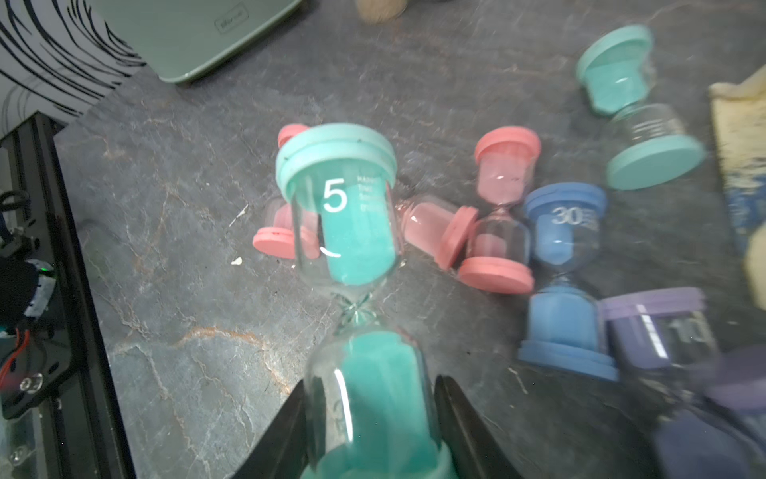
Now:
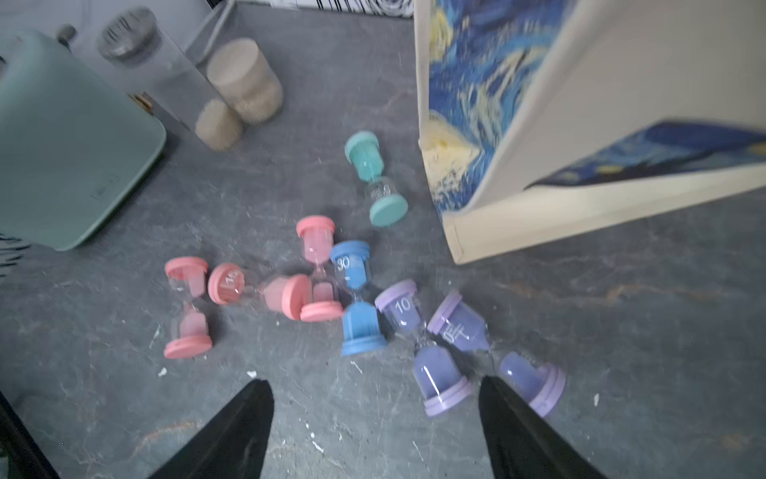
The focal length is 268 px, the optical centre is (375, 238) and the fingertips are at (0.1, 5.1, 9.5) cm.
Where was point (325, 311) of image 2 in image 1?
[504, 274]
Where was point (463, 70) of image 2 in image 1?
out of view
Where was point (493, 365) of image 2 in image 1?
out of view
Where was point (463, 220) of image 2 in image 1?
out of view
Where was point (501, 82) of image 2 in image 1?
out of view
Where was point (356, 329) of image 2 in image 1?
[559, 330]
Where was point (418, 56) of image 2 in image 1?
out of view
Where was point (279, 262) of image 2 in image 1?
[423, 184]
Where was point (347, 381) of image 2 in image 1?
[497, 394]
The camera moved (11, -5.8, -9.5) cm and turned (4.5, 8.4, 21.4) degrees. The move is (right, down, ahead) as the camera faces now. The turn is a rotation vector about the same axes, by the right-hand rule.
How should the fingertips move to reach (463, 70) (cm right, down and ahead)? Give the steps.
Match in image 1: out of view, so can't triangulate
Depth ≈ 18.0 cm
Right of the camera ≈ 5.9 cm
Down from the camera ≈ -10.5 cm
Offset = (right, down, depth) - fingertips = (5.9, -10.5, 18.0) - (0.1, 5.1, 9.5) = (5.8, -15.6, 8.5) cm
Between the fingers? no
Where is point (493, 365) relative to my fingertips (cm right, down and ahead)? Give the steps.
Match in image 1: out of view, so can't triangulate
Depth ≈ 24.6 cm
Right of the camera ≈ 10.8 cm
Down from the camera ≈ 10.8 cm
Offset = (right, down, depth) - fingertips = (10.8, 10.8, 24.6) - (0.1, 5.1, 9.5) = (10.7, 5.7, 15.1) cm
Between the fingers? no
